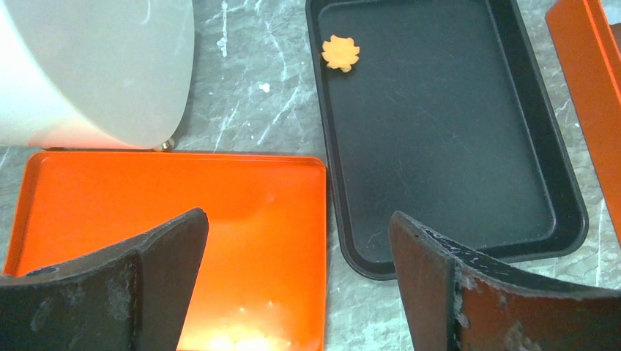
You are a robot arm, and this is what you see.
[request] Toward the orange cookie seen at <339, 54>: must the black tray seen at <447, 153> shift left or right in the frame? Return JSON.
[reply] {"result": "left"}
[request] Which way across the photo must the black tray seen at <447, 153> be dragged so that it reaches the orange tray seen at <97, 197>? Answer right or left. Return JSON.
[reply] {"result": "left"}
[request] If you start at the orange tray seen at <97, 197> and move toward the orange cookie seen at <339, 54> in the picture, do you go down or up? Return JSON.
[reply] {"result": "up"}
